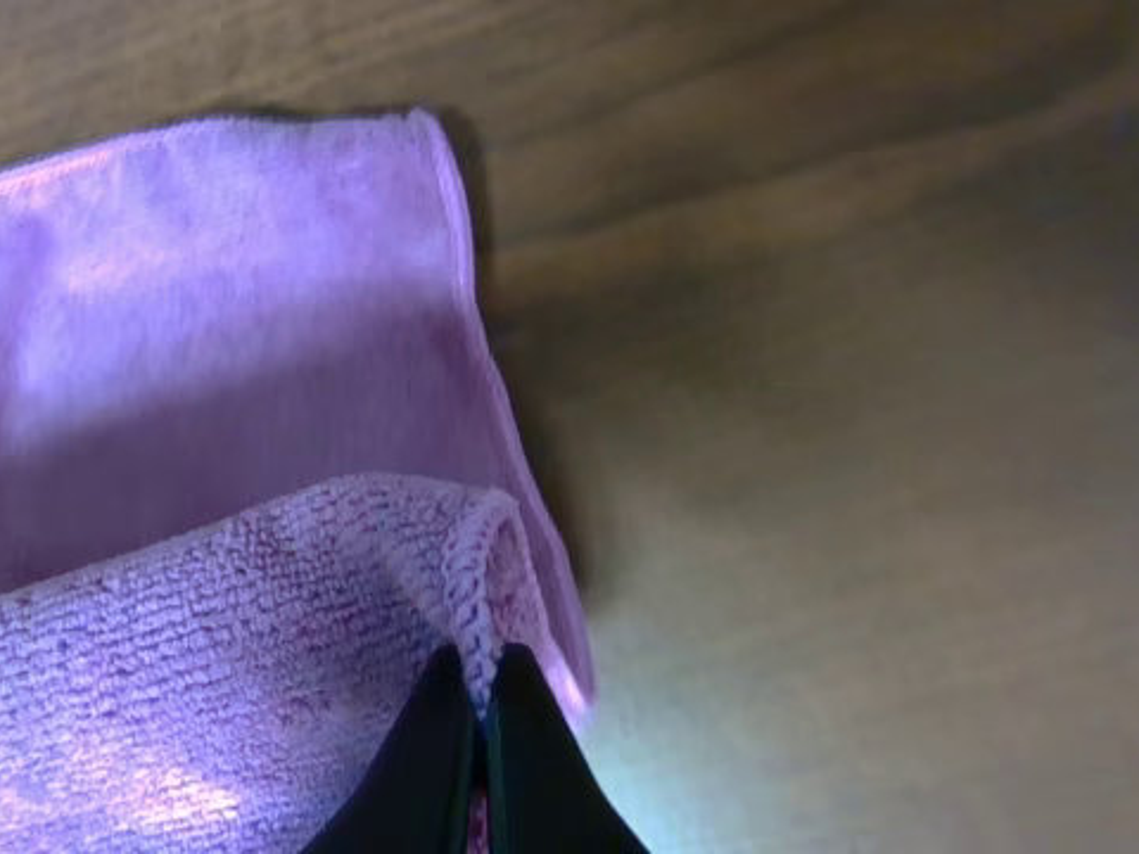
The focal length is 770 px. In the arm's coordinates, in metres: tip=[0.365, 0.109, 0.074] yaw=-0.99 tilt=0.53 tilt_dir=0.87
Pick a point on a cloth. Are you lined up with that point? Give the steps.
Cloth: pixel (145, 708)
Spot straight below the gripper: (538, 608)
Offset right in the picture ≈ -0.063 m
Offset up in the picture ≈ -0.012 m
Picture right, in the arm's axes = (cos(yaw), sin(yaw)) = (cos(-0.99), sin(-0.99)) = (0.549, -0.836)
Picture up, in the arm's axes = (-sin(yaw), cos(yaw)) = (0.836, 0.549)
Move = offset right × picture right + offset up × picture up = -0.063 × (0.549, -0.836) + (-0.012) × (0.836, 0.549) = (-0.045, 0.046) m
Goal = tip + move = (0.365, 0.109) + (-0.045, 0.046) = (0.320, 0.155) m
Length of the move = √((-0.045)² + 0.046²) = 0.064 m
Lined up (within 0.02 m)? 0.064 ≥ 0.02, so no
